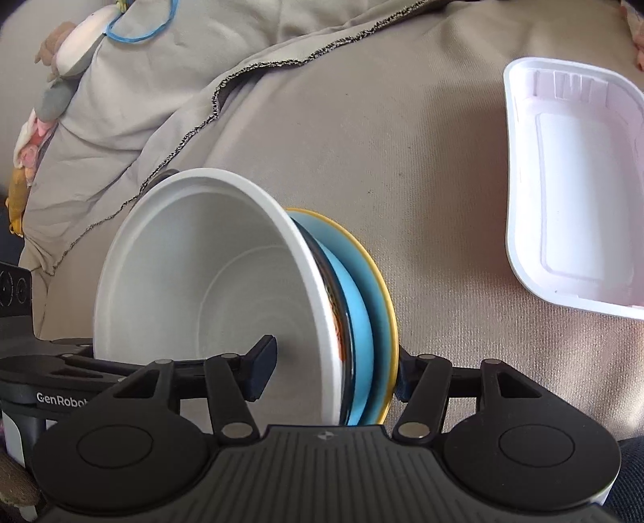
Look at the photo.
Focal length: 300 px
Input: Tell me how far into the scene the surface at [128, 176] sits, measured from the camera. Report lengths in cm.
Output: It's roughly 58.9cm from the lens.
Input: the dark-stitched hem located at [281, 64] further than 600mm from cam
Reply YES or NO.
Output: NO
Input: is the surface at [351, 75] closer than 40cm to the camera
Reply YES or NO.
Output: YES
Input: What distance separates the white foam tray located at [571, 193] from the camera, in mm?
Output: 135mm or so.
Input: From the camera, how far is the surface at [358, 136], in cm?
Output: 23.5cm from the camera.
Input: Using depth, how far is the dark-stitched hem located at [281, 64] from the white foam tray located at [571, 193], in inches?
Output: It's about 15.3in.
